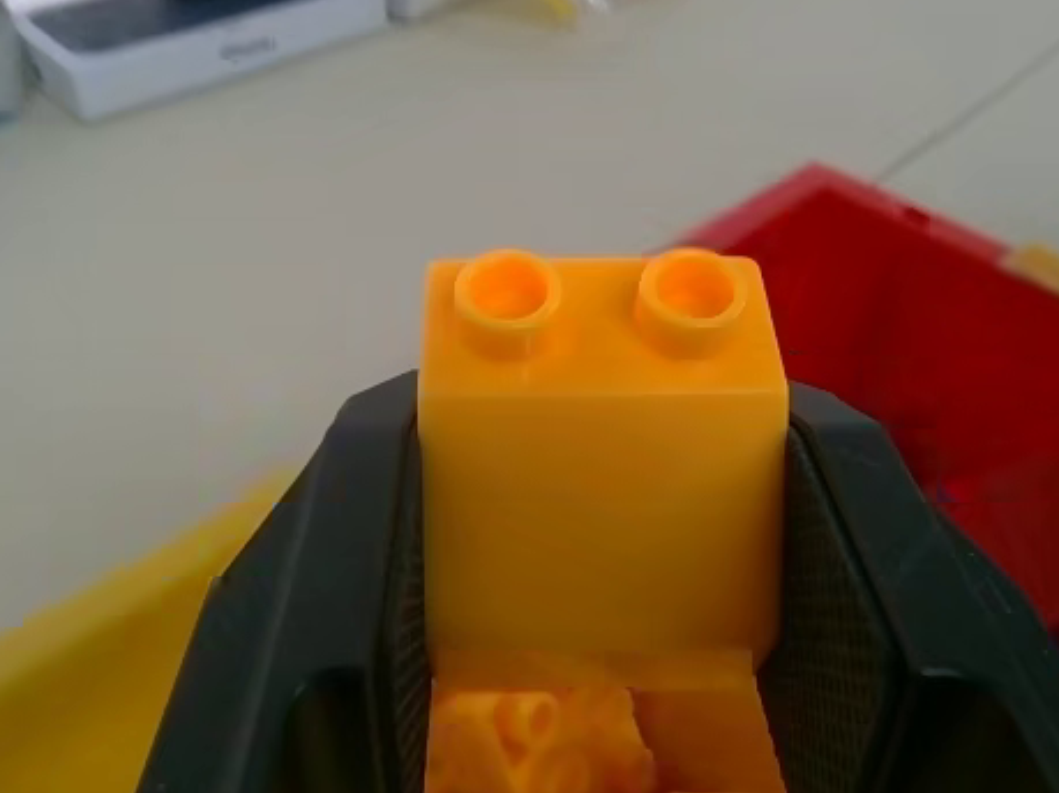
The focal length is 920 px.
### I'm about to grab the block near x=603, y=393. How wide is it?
About 3.0 centimetres

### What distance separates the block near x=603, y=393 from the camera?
About 7.7 centimetres

